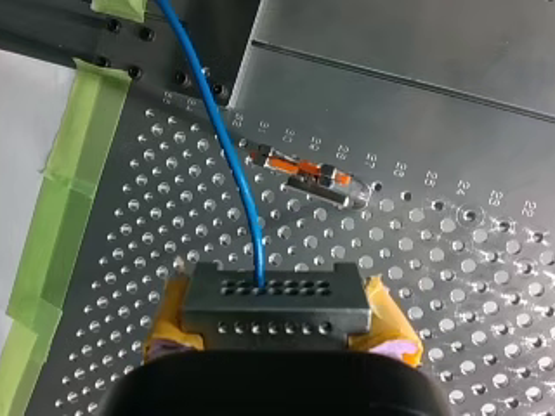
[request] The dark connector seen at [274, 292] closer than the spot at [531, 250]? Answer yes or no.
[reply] yes
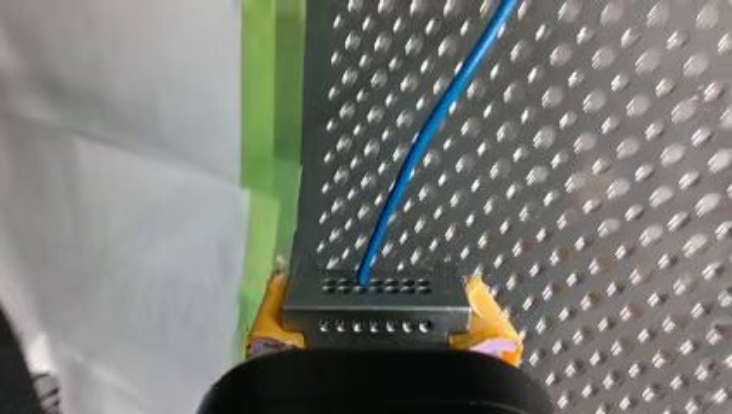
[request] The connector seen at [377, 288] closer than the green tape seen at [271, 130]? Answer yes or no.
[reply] yes
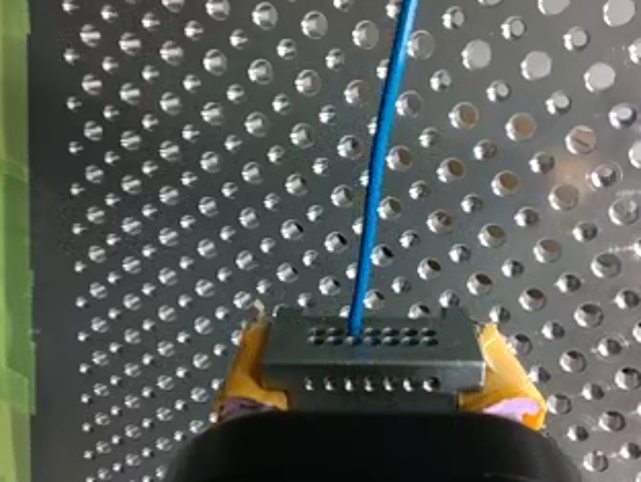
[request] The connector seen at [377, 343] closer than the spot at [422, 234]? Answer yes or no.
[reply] yes
